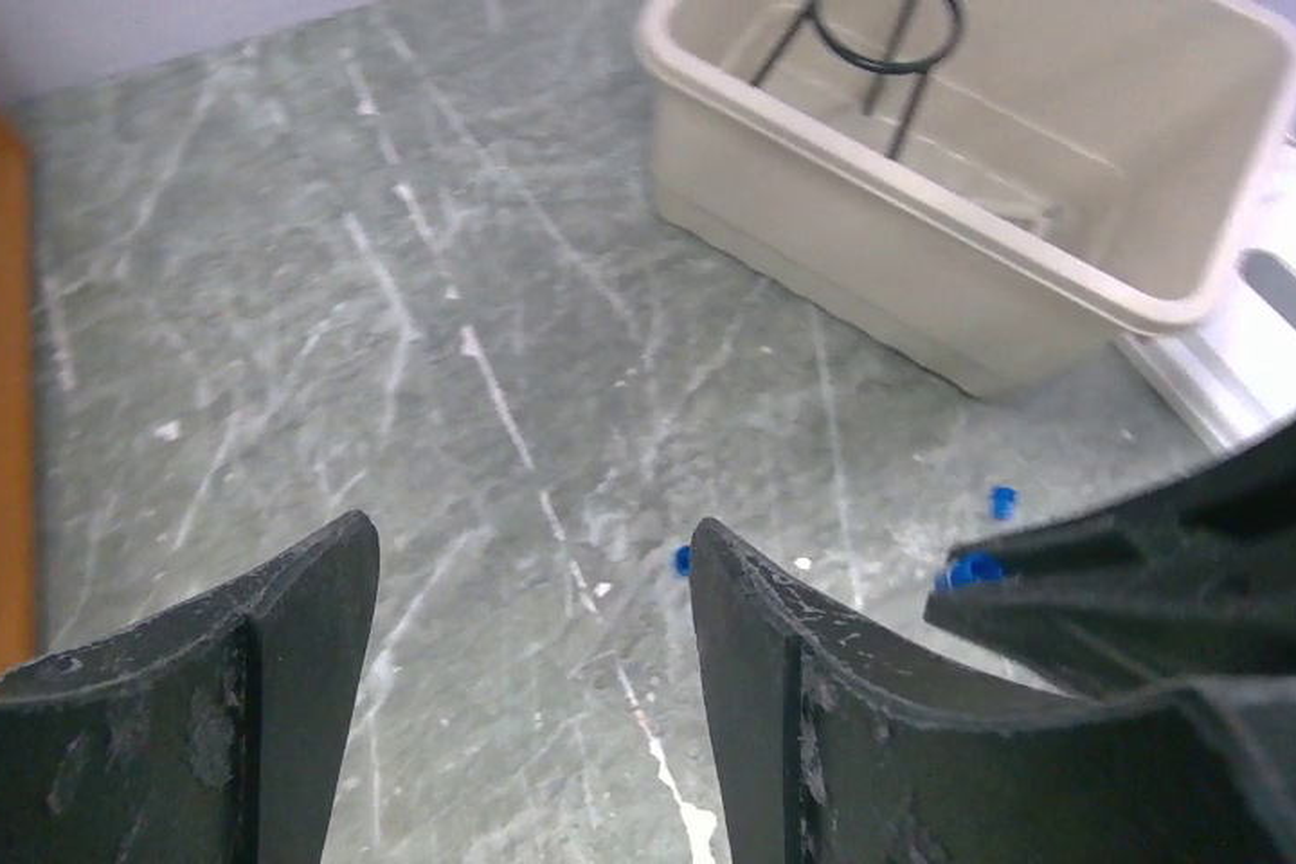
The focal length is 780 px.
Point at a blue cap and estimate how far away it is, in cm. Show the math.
Pixel: (978, 567)
Edges: (936, 576), (999, 564)
Span in the image = sqrt((999 - 936)**2 + (576 - 564)**2) = 64 px
Actual span ~ 1.8 cm
Distance = focal length * actual span / span in the image = 780 * 1.8 / 64 = 21.9 cm
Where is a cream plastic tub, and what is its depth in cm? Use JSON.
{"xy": [1120, 144], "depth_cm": 46.9}
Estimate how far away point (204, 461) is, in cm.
43.3
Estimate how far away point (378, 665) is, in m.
0.400
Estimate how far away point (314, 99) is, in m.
0.525
